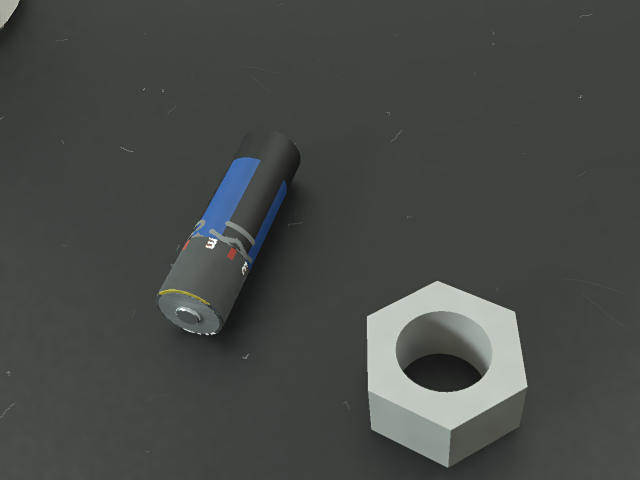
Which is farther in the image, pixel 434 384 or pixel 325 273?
pixel 325 273

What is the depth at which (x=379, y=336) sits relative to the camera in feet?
0.666

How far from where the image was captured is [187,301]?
0.725 ft

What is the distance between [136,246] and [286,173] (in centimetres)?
5.5

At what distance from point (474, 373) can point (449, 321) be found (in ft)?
0.061

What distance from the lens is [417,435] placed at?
19.6cm

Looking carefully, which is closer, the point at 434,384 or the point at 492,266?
the point at 434,384

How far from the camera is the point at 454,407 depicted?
18.8 centimetres

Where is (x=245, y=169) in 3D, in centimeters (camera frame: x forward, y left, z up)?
(24.8, 2.4, 2.2)

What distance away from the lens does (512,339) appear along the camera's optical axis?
0.199 metres

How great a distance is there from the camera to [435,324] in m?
0.211

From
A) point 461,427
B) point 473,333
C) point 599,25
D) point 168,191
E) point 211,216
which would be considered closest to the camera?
point 461,427

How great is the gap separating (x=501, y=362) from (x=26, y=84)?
0.231 m

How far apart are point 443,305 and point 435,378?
0.023 m

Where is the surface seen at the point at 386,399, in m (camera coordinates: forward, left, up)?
(0.191, -0.016, -0.039)

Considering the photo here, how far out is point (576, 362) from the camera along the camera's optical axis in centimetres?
21.6

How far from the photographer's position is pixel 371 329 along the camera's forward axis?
20.5cm
